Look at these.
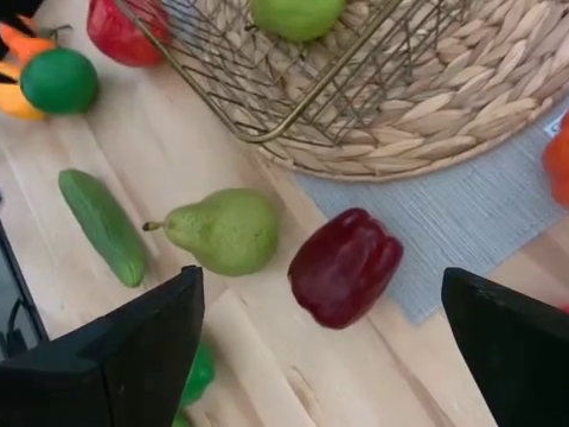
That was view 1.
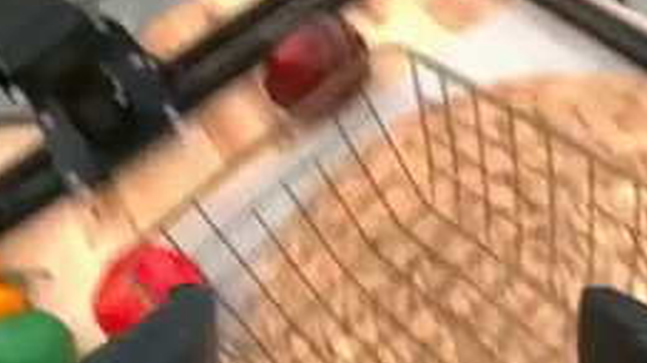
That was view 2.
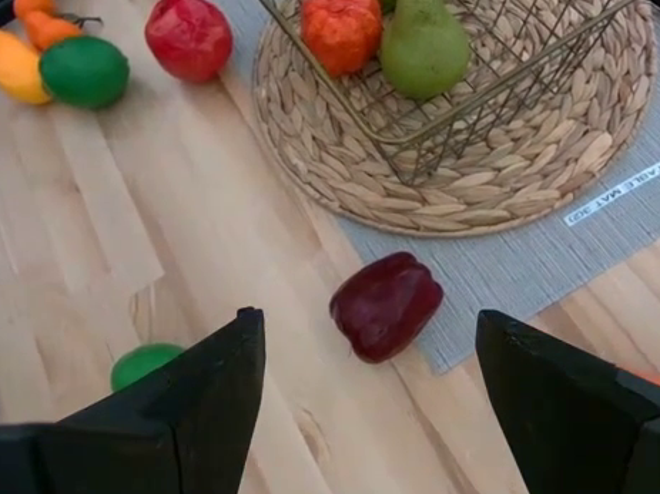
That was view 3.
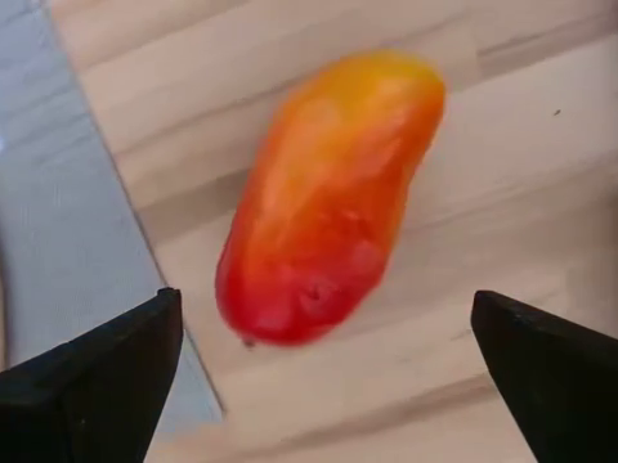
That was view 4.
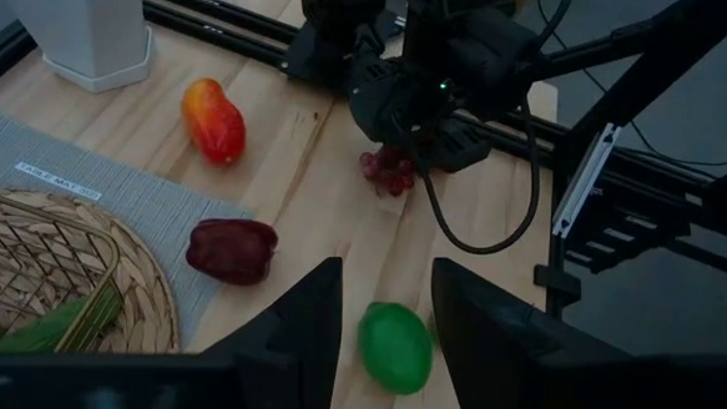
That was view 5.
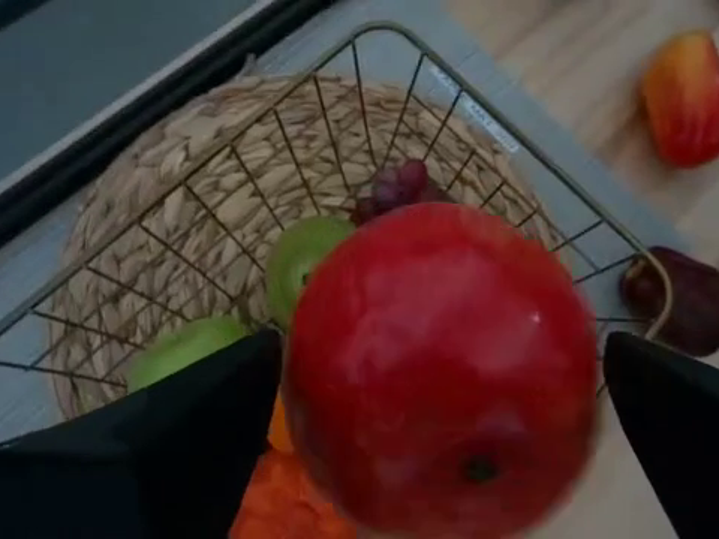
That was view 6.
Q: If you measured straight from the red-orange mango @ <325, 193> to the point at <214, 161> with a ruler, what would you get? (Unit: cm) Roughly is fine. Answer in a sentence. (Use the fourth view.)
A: The distance from the red-orange mango @ <325, 193> to the point at <214, 161> is 7 centimeters.
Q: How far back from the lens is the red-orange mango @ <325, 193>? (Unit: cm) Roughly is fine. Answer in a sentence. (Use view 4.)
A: In camera coordinates, the red-orange mango @ <325, 193> has a depth of 14 centimeters.
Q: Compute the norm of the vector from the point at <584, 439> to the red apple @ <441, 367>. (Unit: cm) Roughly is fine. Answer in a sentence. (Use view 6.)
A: The direct distance between the point at <584, 439> and the red apple @ <441, 367> works out to 4 centimeters.
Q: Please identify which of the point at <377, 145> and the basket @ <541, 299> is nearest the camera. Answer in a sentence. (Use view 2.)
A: Checking the point at <377, 145> against the basket @ <541, 299>, the one with less depth is the basket @ <541, 299>.
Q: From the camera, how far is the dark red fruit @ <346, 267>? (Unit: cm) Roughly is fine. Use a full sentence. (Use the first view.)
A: The distance between the camera and the dark red fruit @ <346, 267> comes out to 26 centimeters.
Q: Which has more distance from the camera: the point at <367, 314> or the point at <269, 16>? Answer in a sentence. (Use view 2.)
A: Of the point at <269, 16> and the point at <367, 314>, the camera is farther from the point at <269, 16>.
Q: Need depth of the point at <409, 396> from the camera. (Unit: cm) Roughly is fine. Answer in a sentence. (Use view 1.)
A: The camera is separated from the point at <409, 396> by 29 centimeters.
